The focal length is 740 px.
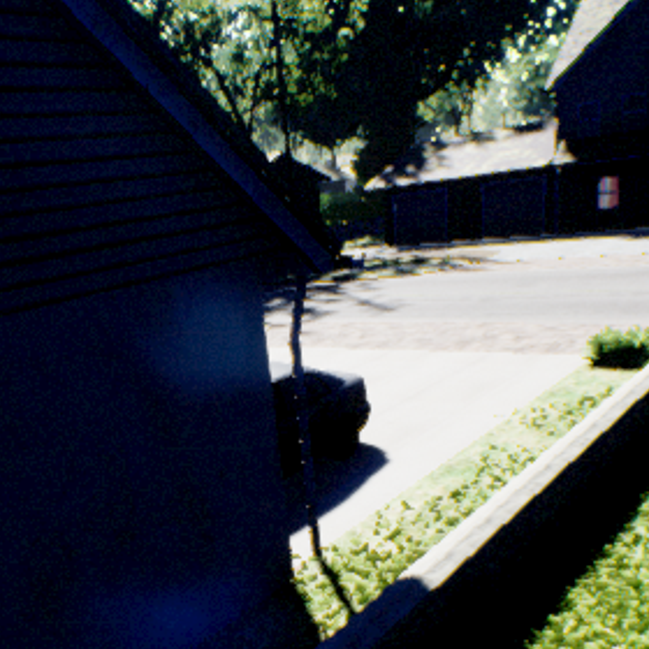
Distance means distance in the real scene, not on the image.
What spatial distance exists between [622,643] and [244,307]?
4521 mm

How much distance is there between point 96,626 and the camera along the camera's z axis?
570 centimetres

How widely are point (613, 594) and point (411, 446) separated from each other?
5.06 m

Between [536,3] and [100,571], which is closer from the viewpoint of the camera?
[100,571]

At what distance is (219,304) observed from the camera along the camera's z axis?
697 centimetres

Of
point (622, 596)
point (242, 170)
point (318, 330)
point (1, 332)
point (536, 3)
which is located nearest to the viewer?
point (1, 332)

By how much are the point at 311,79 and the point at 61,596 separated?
153ft

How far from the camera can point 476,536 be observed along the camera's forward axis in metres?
6.94

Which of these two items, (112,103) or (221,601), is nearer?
(112,103)

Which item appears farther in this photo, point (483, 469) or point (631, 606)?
point (483, 469)

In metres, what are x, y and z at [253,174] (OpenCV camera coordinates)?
(-0.65, -1.23, 6.74)

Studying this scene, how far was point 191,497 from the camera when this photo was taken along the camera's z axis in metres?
6.65

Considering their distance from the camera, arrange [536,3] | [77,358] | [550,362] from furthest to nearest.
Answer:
1. [536,3]
2. [550,362]
3. [77,358]

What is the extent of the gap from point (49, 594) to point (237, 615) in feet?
7.92

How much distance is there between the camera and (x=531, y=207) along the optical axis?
43.5m

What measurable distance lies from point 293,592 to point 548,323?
14.1 m

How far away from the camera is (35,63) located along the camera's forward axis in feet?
17.8

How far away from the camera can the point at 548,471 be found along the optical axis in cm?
837

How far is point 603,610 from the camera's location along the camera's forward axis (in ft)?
22.9

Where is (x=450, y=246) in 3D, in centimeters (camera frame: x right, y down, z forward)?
(657, -382, 4358)

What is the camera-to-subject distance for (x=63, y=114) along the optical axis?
221 inches

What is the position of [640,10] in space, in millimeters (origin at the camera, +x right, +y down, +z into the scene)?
(13760, -13477, 39361)

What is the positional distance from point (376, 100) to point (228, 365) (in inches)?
2601
